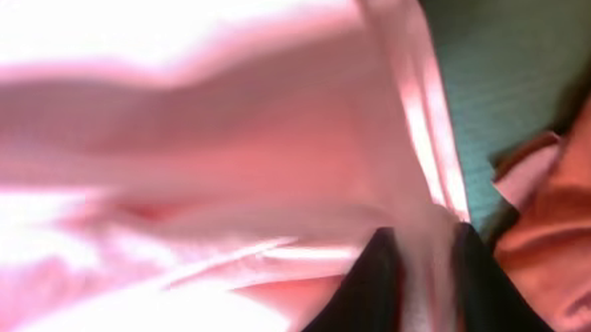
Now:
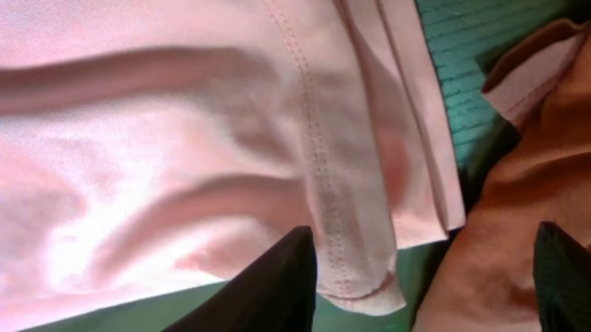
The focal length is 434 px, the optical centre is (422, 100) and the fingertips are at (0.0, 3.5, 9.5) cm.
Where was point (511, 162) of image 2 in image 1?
[514, 235]
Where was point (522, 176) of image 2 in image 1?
[522, 246]
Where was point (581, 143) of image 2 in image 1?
[564, 221]
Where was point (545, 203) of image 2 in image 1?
[538, 267]
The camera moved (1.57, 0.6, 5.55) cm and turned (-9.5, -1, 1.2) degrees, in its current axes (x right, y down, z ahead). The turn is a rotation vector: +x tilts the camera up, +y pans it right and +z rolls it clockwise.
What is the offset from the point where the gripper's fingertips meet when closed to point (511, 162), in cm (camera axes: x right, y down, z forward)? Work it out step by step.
In image 1: (514, 235)
Lens distortion: small
Without the rotation = (514, 235) rotated by (9.5, 1, -1.2) degrees = (520, 158)
Parallax in x = 520 - 511 = 9 px, too small to triangulate
Estimated depth ≈ 14.7 cm
Right of the camera = (x - centre x) * depth / focal length = (511 - 422) * 14.7 / 434 = 3.0 cm
Down from the camera = (y - centre y) * depth / focal length = (162 - 100) * 14.7 / 434 = 2.1 cm
Offset = (right, down, depth) - fingertips = (3.0, 2.1, 14.7) - (0.0, 3.5, 9.5) = (3.0, -1.4, 5.2) cm
Between the fingers? no
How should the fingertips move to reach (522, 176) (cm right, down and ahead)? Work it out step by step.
In image 1: (522, 246)
Lens distortion: small
Without the rotation = (522, 246) rotated by (9.5, 1, -1.2) degrees = (528, 168)
Parallax in y = 168 - 176 = -8 px, too small to triangulate
Estimated depth ≈ 14.6 cm
Right of the camera = (x - centre x) * depth / focal length = (522 - 422) * 14.6 / 434 = 3.4 cm
Down from the camera = (y - centre y) * depth / focal length = (176 - 100) * 14.6 / 434 = 2.6 cm
Offset = (right, down, depth) - fingertips = (3.4, 2.6, 14.6) - (0.0, 3.5, 9.5) = (3.4, -0.9, 5.1) cm
Between the fingers? no
